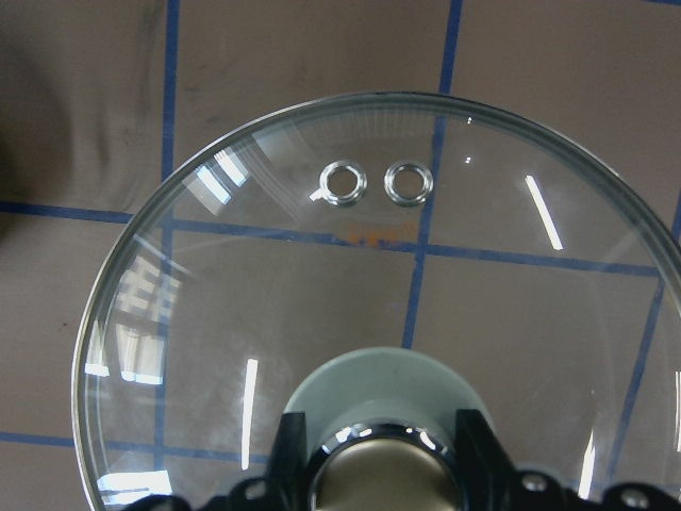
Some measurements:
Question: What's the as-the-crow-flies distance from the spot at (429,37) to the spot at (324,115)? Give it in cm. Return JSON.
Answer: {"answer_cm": 26.5}

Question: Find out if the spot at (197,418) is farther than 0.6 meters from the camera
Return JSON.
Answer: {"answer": false}

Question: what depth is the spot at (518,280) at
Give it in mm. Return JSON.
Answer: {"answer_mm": 432}

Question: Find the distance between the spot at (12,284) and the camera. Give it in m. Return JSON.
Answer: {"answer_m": 0.461}

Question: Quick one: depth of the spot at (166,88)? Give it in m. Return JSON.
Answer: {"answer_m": 0.424}

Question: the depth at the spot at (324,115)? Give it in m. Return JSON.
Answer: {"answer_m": 0.200}

